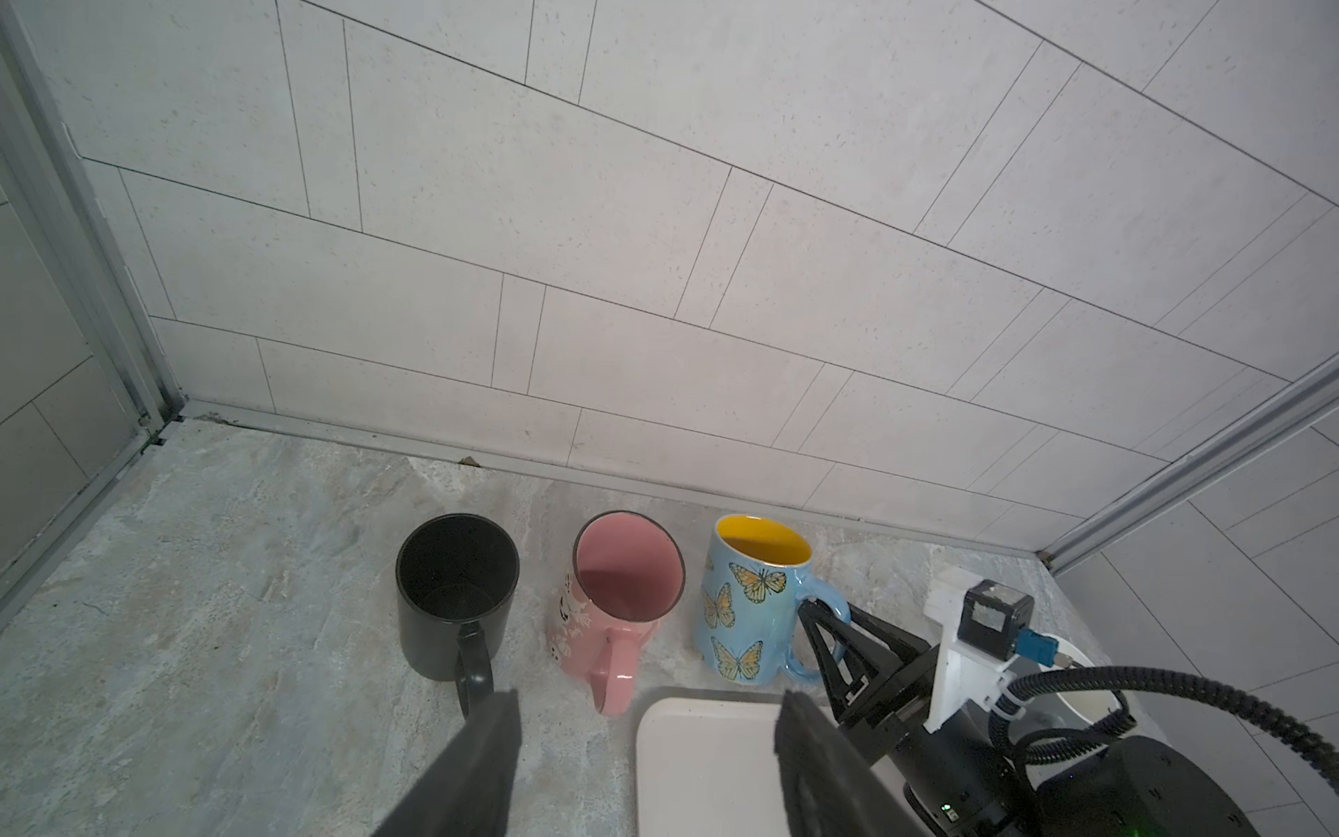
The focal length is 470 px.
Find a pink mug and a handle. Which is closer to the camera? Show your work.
Pink mug: at (625, 577), depth ≈ 39.6 cm
Handle: at (471, 658), depth ≈ 30.6 cm
Compare the depths: 30.6 < 39.6
Closer: handle
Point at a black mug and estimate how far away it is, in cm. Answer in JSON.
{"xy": [457, 562], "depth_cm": 37.2}
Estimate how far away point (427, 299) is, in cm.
42.3
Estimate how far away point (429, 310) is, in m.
0.430
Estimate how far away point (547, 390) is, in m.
0.499
